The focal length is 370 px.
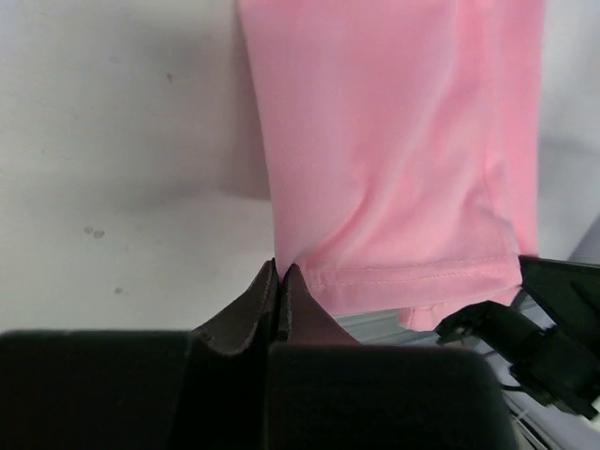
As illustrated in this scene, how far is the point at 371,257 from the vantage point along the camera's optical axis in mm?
170

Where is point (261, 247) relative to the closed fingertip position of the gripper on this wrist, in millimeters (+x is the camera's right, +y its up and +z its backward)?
(-19, 4, -94)

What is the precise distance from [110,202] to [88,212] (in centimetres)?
1.1

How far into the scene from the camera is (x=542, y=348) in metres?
0.438

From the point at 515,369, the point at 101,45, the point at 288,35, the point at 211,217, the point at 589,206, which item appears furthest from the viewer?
the point at 589,206

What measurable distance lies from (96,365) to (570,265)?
0.271 metres

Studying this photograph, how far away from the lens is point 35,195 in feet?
0.521

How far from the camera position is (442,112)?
0.198 metres

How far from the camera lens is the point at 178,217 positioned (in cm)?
20.1

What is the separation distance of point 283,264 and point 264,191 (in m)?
0.091

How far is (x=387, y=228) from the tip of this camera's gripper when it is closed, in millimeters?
55

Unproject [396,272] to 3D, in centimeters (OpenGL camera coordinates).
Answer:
(4.7, -2.2, -17.6)

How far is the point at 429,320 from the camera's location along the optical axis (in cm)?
19.8

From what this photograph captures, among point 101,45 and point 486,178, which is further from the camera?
point 486,178

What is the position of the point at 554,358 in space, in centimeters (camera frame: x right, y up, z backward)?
(29.8, -15.3, -42.2)

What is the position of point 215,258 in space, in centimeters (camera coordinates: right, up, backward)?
(-5.2, -1.9, -22.9)

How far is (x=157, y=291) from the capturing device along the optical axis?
21.8 cm

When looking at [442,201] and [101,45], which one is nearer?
[101,45]

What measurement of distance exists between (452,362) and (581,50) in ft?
1.330

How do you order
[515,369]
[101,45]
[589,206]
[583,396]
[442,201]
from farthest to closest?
[589,206]
[515,369]
[583,396]
[442,201]
[101,45]

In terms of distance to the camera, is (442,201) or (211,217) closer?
(442,201)

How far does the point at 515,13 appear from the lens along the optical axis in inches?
8.41

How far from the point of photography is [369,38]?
0.179 m

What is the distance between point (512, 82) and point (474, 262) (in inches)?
4.40

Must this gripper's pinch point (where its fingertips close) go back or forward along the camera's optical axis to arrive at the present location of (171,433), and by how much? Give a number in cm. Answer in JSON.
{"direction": "back", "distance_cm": 11.5}

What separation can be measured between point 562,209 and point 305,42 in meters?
0.482

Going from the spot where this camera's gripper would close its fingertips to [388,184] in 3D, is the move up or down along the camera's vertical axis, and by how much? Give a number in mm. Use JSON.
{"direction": "up", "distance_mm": 38}
